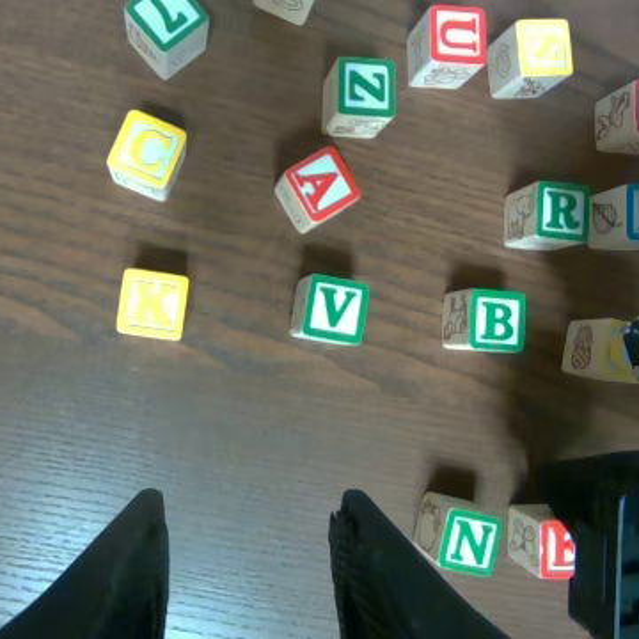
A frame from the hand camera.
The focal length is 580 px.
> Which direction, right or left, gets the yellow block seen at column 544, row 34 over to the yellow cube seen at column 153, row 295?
Left.
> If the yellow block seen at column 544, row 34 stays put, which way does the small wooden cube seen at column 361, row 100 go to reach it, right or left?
Right.
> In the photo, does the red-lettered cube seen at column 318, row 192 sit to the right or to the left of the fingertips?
Right.
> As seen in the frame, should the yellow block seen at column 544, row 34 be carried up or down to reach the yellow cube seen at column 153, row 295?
Down.
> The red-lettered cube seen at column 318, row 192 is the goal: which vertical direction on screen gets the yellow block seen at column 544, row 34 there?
Down.
